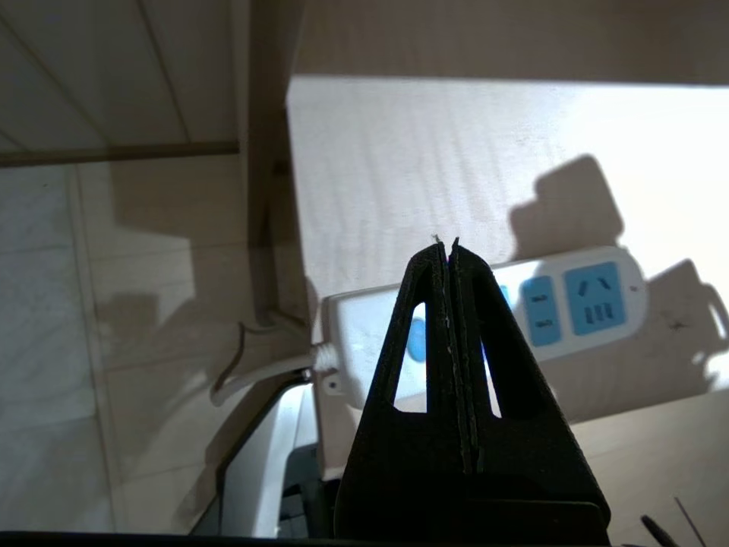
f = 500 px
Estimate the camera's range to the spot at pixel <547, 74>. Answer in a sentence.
Along the camera's viewing axis, the spot at pixel <547, 74> is 11.1 inches out.
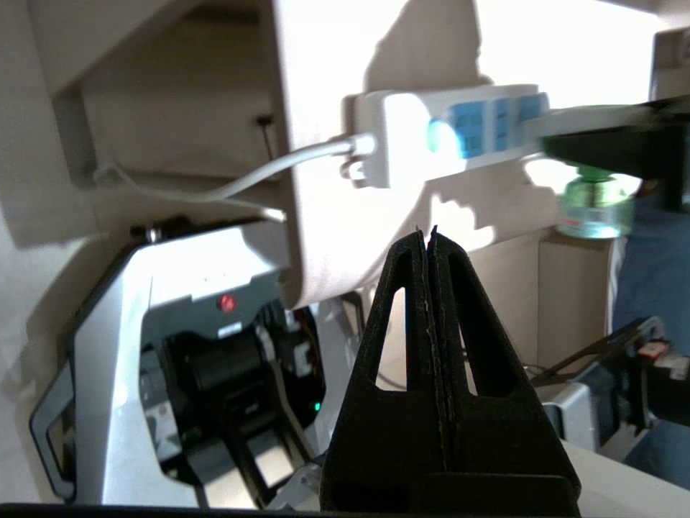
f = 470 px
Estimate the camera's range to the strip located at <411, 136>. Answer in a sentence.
Along the camera's viewing axis, the strip located at <411, 136> is 10.7 inches out.
